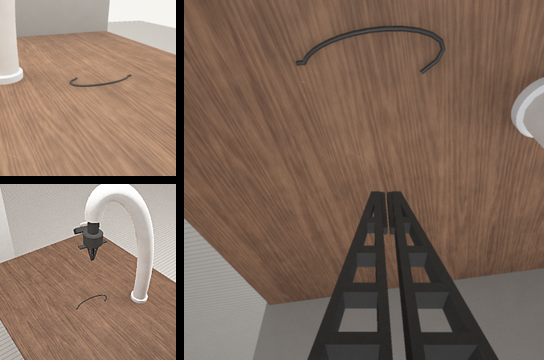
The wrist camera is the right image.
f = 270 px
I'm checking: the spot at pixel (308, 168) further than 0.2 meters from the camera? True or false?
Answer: true
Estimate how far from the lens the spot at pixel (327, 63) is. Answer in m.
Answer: 0.355 meters.
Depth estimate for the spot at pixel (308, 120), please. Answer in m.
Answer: The depth is 0.408 meters.
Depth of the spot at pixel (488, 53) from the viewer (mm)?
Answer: 352 millimeters from the camera.
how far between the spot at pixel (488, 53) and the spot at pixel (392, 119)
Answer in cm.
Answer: Somewhere around 15.1 centimeters.
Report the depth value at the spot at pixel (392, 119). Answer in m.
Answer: About 0.411 meters.
